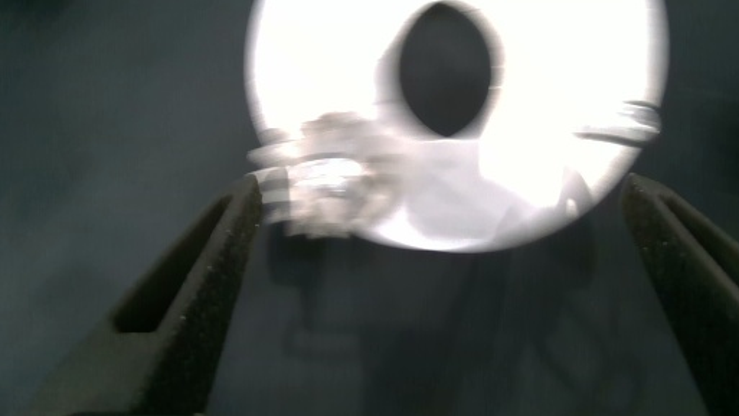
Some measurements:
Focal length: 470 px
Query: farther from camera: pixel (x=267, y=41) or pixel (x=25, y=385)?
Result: pixel (x=25, y=385)
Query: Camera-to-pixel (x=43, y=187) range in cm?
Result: It's about 20.4 centimeters away.
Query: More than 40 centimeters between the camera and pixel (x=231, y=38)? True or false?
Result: False.
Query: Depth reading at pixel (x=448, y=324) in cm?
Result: The camera is 19.2 centimeters from pixel (x=448, y=324).
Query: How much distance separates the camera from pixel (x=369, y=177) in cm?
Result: The depth is 15.9 centimeters.
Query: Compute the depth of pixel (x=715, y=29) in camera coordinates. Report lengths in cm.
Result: Maybe 15.6 centimeters.
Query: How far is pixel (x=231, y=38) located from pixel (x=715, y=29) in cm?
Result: That's roughly 17.4 centimeters.
